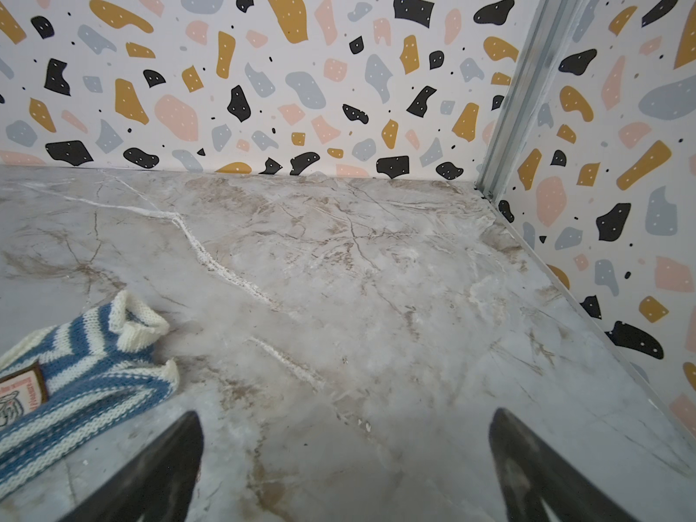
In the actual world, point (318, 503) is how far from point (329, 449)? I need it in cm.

2.5

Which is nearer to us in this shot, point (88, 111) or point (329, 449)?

point (329, 449)

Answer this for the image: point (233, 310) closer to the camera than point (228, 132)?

Yes.

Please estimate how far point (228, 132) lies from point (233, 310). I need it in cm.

30.8

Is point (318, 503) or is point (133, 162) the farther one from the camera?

point (133, 162)

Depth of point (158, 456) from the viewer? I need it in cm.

7.5

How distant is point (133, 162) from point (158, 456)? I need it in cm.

51.4

